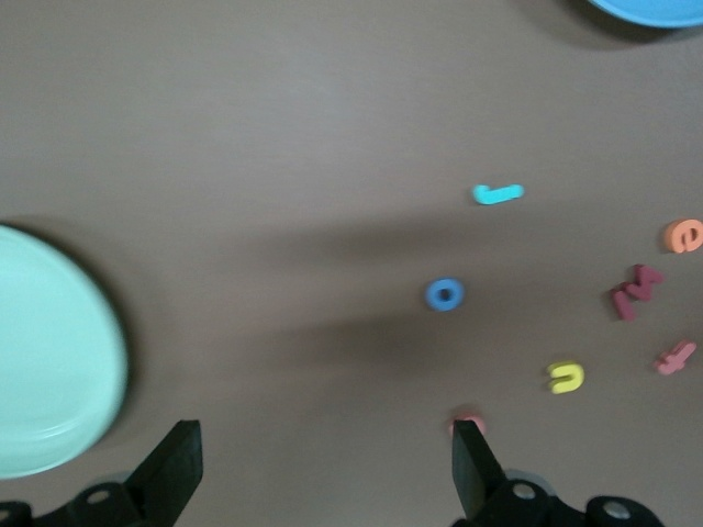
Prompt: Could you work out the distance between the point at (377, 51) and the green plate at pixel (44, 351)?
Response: 13.1 inches

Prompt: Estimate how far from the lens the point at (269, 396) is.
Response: 13.6 inches

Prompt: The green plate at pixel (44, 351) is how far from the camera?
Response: 12.7 inches

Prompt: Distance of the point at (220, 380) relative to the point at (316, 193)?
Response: 6.6 inches

